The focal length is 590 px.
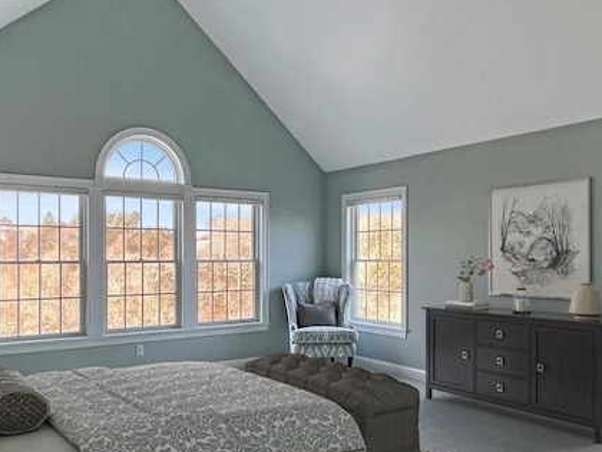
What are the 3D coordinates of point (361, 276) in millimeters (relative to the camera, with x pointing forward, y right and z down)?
(7284, 748, 625)

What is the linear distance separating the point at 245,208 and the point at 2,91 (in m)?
2.89

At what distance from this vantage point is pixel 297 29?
5963mm

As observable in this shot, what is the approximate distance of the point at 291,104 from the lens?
22.6 feet

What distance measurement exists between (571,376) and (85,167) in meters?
4.69

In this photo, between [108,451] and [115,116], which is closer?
[108,451]

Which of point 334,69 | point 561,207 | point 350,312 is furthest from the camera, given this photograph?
point 350,312

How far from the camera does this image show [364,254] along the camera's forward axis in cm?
726

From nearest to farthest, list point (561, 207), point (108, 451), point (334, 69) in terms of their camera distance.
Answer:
point (108, 451)
point (561, 207)
point (334, 69)

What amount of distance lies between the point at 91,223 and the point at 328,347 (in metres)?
2.87

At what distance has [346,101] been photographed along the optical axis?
254 inches

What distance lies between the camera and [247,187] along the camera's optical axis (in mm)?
6898

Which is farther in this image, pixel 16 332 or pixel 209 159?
pixel 209 159

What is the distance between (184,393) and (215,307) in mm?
3635

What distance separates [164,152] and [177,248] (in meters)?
1.06

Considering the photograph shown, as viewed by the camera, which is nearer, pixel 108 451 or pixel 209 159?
pixel 108 451

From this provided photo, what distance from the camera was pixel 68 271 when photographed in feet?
18.7

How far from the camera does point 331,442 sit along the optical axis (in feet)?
9.60

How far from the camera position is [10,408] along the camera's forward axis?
2.45m

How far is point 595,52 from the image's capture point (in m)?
4.57

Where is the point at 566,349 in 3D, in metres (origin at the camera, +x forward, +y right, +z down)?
(4.49, 2.00, 0.93)

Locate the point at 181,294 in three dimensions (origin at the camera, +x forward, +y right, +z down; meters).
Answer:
(6.37, -1.32, 0.76)

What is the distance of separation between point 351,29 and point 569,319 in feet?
10.4
